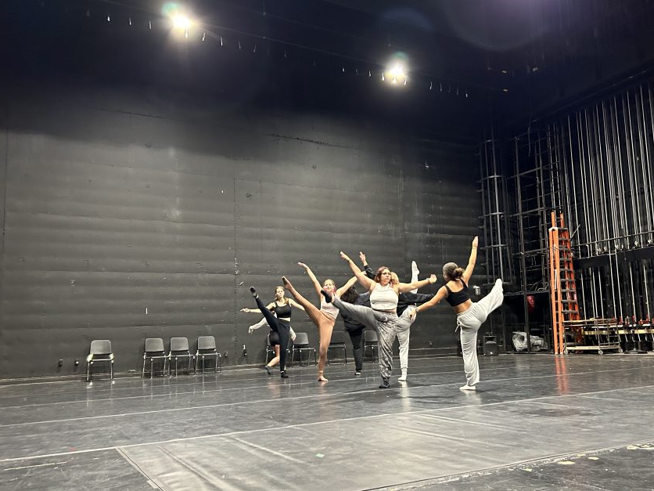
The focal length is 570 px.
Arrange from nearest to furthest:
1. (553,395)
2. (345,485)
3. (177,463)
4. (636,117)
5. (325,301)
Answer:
(345,485) < (177,463) < (553,395) < (325,301) < (636,117)

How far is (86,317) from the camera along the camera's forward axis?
443 inches

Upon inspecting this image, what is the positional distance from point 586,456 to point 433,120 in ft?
45.8

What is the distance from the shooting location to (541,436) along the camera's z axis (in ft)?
11.8

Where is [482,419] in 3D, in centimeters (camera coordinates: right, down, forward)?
(119, 133, 436)

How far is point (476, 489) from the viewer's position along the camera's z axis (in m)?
2.50

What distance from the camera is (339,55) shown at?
541 inches

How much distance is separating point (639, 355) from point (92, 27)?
1328cm

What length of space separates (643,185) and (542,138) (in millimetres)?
3388

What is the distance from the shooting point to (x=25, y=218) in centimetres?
1108

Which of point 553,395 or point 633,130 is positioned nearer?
point 553,395

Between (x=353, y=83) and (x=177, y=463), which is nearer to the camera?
(x=177, y=463)

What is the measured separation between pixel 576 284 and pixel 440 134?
5.51 meters

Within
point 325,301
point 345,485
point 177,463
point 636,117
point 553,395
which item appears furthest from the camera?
point 636,117

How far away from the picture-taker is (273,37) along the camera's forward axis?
42.8 feet

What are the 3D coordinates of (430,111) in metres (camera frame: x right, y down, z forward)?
(2.93, -3.78, 16.05)

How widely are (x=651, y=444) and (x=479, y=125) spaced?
1454cm

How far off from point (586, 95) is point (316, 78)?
267 inches

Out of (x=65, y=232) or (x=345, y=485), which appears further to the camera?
(x=65, y=232)

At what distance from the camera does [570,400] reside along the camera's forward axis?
17.3ft

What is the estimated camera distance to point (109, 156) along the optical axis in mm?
11963

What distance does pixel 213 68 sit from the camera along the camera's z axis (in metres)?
13.2

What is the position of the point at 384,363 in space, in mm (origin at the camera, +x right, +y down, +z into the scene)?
(714, 1466, 7061)
